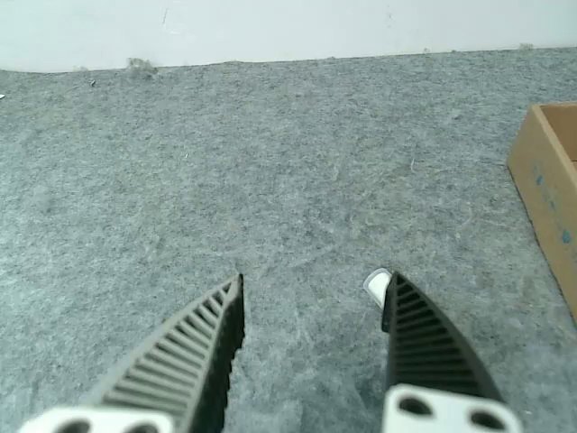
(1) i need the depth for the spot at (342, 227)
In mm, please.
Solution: about 244mm
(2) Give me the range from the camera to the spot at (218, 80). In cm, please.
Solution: about 34.9cm
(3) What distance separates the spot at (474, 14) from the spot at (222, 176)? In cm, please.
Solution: about 27.2cm
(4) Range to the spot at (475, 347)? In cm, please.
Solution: about 19.8cm
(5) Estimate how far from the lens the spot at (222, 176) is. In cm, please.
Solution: about 27.7cm
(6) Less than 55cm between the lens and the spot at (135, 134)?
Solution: yes
